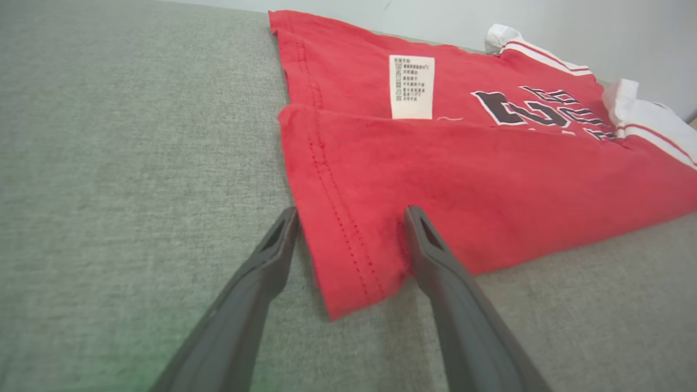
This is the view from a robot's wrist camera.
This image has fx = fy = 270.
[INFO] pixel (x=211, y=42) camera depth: 18.7cm
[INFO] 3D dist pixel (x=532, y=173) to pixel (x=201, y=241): 18.3cm
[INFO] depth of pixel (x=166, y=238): 9.4cm
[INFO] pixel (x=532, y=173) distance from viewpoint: 16.1cm
